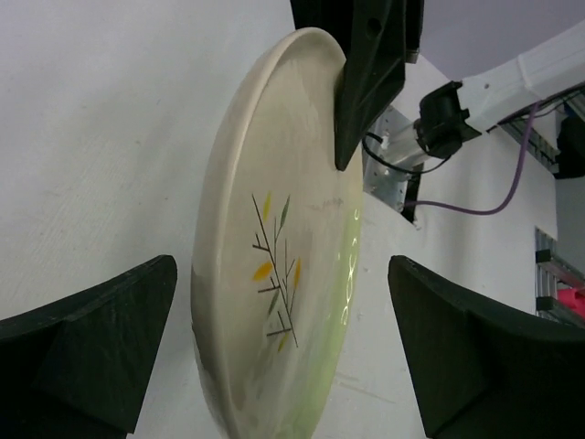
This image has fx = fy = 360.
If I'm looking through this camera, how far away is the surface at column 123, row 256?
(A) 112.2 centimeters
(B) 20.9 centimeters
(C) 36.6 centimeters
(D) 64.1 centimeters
C
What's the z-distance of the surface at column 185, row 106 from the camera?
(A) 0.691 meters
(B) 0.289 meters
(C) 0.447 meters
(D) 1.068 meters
C
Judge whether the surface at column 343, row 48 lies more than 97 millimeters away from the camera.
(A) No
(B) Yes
B
